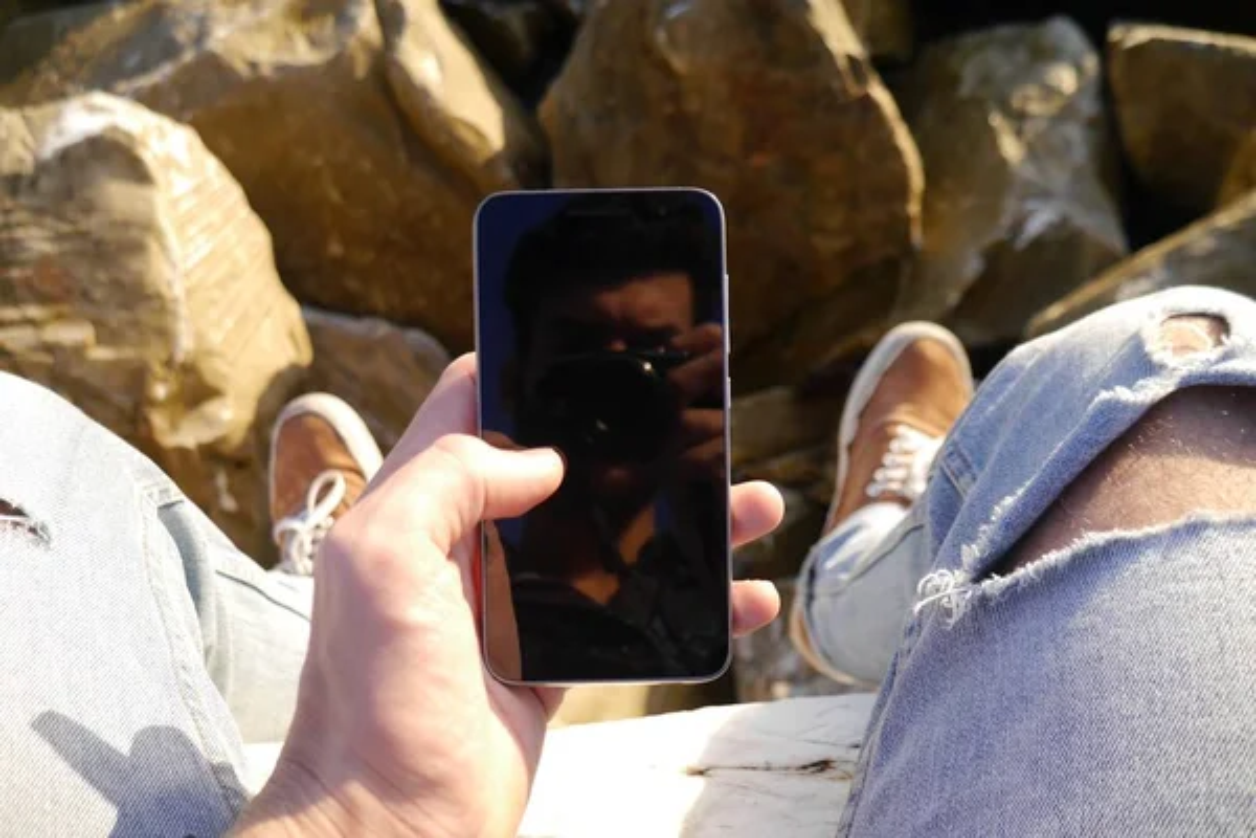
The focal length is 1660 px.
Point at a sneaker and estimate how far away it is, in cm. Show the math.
Location: (894, 432)
Edges: (802, 654), (936, 327)
Size in the image = sqrt((936 - 802)**2 + (654 - 327)**2) = 353 px
Real size ~ 26.0 cm
Depth = focal length * real size / size in the image = 1660 * 26.0 / 353 = 122.3 cm
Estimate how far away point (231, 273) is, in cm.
125.3
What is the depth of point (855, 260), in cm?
136.0
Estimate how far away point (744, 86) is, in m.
1.28
